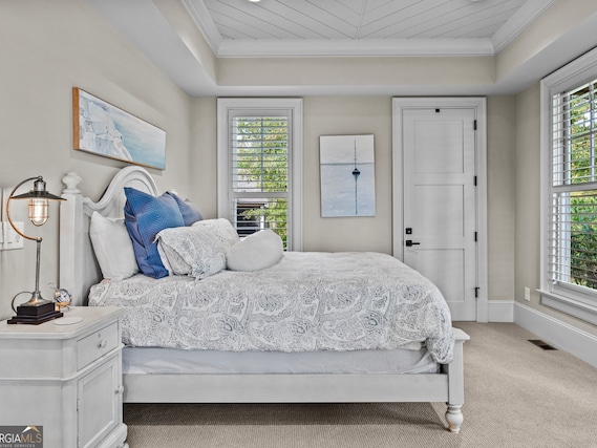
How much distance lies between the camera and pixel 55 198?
1679 millimetres

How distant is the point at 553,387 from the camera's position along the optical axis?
2491mm

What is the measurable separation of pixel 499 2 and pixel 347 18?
47.5 inches

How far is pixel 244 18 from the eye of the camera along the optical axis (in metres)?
3.26

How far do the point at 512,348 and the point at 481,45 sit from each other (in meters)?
2.84

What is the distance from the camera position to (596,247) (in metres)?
2.86

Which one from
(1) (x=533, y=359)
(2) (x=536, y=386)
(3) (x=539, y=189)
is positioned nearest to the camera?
(2) (x=536, y=386)

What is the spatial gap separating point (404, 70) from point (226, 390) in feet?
10.7

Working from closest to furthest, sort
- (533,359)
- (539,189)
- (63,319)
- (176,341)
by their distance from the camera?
1. (63,319)
2. (176,341)
3. (533,359)
4. (539,189)

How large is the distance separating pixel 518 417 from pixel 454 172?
2.59 metres

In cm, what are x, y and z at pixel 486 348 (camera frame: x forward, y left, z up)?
(322, -161, -107)

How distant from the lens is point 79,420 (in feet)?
5.04

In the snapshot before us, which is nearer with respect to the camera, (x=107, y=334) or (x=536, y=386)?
(x=107, y=334)

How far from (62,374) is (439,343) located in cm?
167

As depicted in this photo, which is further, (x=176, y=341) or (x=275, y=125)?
(x=275, y=125)

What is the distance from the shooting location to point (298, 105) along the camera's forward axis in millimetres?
4120

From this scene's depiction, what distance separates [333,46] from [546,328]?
331 cm

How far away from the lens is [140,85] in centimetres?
298

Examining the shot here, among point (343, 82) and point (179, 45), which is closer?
point (179, 45)

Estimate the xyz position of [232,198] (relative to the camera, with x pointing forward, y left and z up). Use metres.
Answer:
(4.20, 0.72, 0.28)

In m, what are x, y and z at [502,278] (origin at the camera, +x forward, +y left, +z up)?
(4.09, -2.22, -0.59)

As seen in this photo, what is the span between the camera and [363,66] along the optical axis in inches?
148

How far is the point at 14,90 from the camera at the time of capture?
179 centimetres
